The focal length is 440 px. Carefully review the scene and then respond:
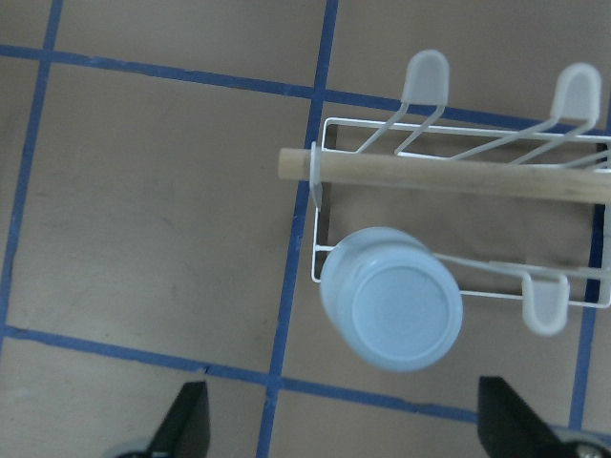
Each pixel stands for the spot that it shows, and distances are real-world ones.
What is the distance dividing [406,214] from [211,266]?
164 mm

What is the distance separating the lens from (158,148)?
372 millimetres

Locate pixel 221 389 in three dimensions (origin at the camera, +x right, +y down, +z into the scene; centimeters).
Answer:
(-7.0, 13.1, 36.2)

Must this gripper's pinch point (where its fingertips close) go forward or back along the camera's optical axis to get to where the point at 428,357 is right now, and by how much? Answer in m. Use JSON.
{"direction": "forward", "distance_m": 0.035}

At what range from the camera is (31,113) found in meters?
0.38

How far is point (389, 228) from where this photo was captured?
354 millimetres

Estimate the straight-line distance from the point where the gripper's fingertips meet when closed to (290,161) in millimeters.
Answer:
93

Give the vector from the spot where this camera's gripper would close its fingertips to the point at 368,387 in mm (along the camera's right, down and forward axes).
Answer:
(37, 69, 195)

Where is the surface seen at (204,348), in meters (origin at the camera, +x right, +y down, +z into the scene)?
(-0.084, 0.098, 0.364)

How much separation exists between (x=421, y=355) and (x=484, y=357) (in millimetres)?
185

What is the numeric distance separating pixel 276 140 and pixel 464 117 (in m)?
0.15

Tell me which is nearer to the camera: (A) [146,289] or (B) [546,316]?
(B) [546,316]

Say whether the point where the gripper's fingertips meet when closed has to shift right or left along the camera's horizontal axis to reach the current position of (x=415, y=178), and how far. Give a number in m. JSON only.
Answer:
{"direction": "right", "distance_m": 0.033}

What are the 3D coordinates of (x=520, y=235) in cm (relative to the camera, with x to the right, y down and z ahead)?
(16.9, 0.5, 35.1)

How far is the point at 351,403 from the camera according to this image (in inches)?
14.00

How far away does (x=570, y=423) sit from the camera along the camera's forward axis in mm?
345

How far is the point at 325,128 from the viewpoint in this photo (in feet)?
1.16

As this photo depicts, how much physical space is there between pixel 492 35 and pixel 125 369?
1.331 ft

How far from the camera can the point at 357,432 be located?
0.35 metres

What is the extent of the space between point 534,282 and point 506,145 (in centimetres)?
18.7

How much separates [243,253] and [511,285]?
0.21 meters

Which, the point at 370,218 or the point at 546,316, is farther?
the point at 370,218

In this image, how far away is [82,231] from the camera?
0.37 meters

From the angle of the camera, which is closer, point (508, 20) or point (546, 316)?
point (546, 316)

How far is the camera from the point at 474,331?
1.153 ft
